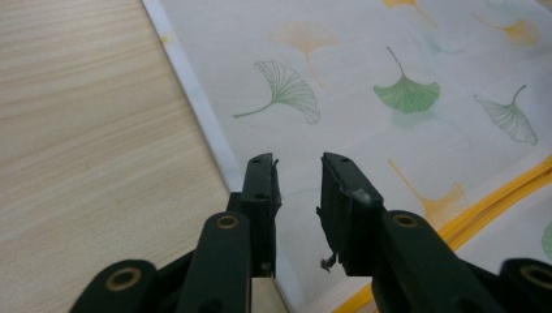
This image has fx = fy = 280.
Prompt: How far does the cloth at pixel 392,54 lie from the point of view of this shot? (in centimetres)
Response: 23.5 cm

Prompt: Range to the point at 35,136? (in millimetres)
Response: 149 mm

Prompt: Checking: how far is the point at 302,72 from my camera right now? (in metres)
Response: 0.207 m

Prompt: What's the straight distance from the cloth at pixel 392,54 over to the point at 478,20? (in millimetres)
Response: 130 mm

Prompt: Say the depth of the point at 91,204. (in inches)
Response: 5.6 in

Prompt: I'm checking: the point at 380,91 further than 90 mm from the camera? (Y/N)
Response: Y

